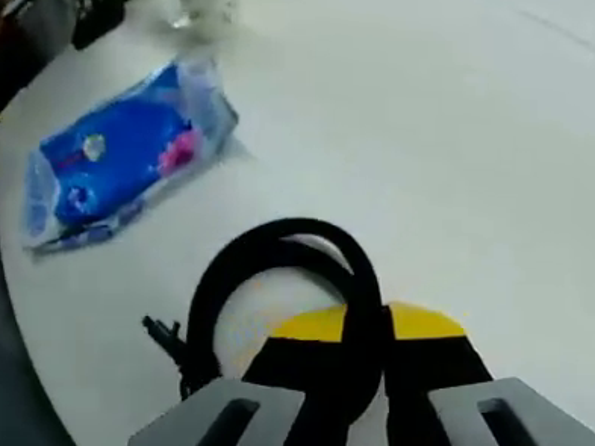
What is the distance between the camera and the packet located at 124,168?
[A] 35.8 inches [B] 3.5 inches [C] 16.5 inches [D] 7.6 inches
[D] 7.6 inches
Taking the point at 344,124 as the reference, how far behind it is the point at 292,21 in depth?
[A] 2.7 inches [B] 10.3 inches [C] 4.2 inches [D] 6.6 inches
[A] 2.7 inches
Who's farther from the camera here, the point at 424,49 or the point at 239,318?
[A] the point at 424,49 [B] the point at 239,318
[A] the point at 424,49
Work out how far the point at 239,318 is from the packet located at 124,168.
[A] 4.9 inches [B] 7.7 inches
[A] 4.9 inches
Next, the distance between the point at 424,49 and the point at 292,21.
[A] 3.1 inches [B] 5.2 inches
[B] 5.2 inches
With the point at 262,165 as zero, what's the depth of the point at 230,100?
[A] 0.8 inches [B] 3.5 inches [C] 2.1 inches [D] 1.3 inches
[D] 1.3 inches
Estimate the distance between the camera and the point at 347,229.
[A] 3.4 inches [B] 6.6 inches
[B] 6.6 inches
